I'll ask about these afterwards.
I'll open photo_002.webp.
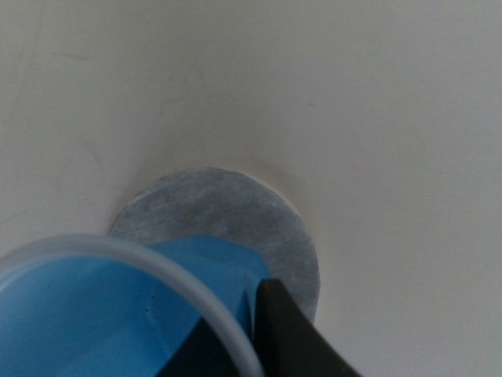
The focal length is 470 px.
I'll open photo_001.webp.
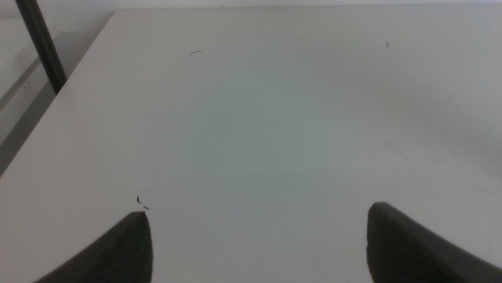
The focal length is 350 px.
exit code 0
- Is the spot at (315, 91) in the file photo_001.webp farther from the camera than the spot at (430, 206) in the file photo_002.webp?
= Yep
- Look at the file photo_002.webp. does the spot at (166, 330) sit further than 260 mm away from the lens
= Nope
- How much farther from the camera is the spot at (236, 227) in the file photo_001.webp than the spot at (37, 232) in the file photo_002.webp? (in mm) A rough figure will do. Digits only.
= 59
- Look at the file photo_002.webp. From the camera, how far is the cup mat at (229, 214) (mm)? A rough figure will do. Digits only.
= 187
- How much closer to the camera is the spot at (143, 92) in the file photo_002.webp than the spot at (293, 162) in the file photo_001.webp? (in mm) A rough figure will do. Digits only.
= 116
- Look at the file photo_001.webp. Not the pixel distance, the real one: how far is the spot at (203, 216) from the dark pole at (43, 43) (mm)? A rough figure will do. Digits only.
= 280
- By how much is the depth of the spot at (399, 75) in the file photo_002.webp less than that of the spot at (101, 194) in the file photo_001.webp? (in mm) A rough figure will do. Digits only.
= 90
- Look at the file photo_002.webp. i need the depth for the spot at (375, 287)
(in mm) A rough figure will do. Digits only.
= 183
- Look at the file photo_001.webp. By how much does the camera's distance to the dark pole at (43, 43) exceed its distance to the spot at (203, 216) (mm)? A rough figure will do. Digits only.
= 128
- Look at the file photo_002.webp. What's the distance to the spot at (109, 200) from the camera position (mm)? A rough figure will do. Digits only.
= 189
